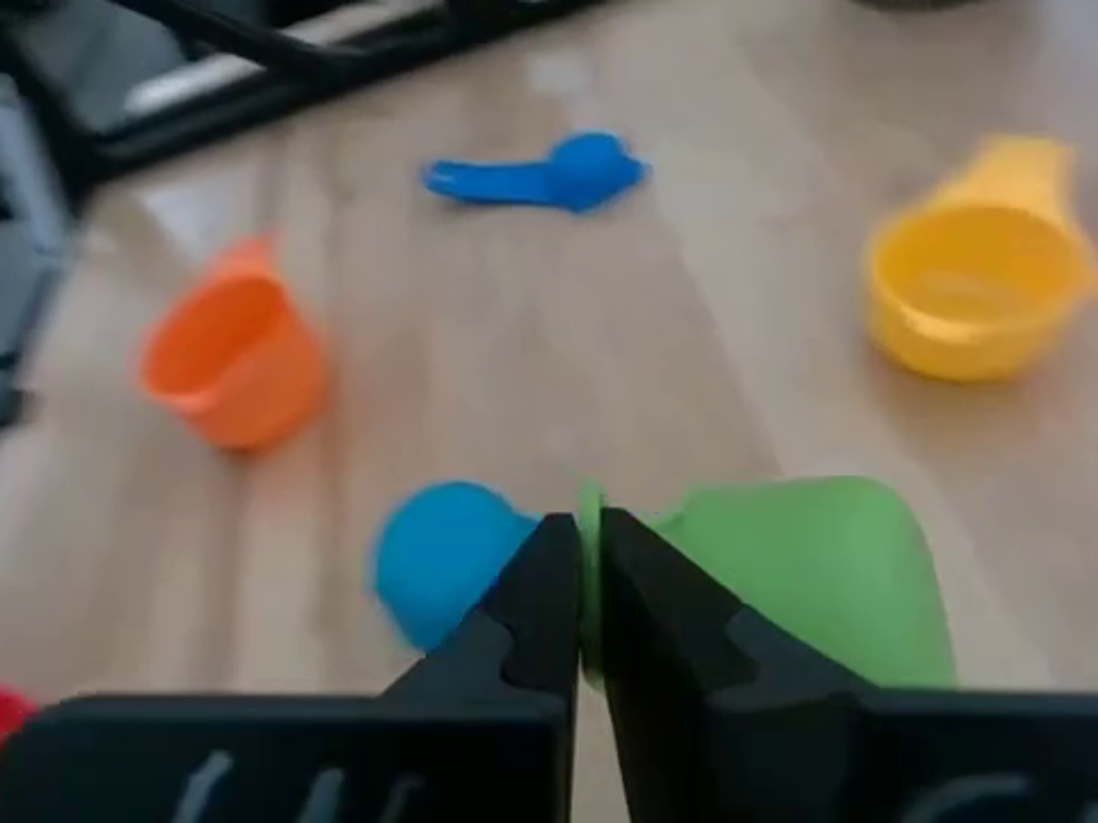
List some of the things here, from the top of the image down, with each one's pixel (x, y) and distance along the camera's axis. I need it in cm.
blue measuring spoon: [584, 172]; 41.4 cm
orange measuring cup: [234, 357]; 38.7 cm
blue measuring spoon: [444, 547]; 26.7 cm

